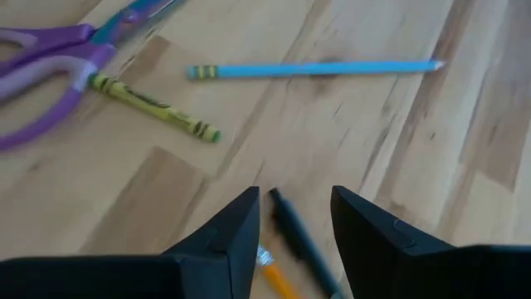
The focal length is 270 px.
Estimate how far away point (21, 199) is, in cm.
14.3
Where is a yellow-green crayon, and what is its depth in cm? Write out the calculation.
Pixel: (153, 106)
Opposite edges: (91, 77), (219, 137)
Size in the image = √((219 − 91)² + (137 − 77)²) = 141 px
Actual size ≈ 8.5 cm
Depth = focal length × actual size / size in the image = 270 × 8.5 / 141 = 16.3 cm
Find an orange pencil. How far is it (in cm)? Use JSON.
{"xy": [274, 272], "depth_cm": 14.6}
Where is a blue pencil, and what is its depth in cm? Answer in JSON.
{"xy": [315, 68], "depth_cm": 18.7}
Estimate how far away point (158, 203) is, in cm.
15.1
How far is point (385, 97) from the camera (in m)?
0.191
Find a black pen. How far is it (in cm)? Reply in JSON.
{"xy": [298, 232], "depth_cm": 15.4}
